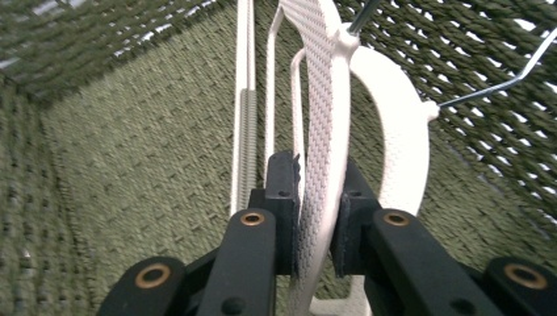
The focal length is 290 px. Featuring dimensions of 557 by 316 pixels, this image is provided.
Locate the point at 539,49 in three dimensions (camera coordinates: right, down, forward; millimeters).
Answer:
(108, -45, 118)

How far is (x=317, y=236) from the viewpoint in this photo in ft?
0.26

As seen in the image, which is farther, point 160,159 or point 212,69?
point 212,69

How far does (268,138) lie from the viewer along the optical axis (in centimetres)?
21.3

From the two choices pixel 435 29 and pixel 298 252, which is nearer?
pixel 298 252

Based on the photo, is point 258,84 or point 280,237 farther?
point 258,84

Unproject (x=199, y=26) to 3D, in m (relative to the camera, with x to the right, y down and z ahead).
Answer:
(-0.076, -0.125, 0.271)

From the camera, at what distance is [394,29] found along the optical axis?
18.1cm

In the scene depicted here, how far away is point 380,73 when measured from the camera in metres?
0.09

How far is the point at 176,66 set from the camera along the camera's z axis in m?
0.26

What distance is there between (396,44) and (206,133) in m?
0.15

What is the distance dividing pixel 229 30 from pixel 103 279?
0.737 feet

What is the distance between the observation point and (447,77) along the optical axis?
16.7 centimetres

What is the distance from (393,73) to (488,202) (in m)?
0.14

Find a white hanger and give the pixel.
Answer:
[321, 124]

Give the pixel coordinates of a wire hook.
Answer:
[498, 87]

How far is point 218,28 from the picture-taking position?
26.7 centimetres

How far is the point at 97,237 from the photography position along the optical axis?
0.20 m

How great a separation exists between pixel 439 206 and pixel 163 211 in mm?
185
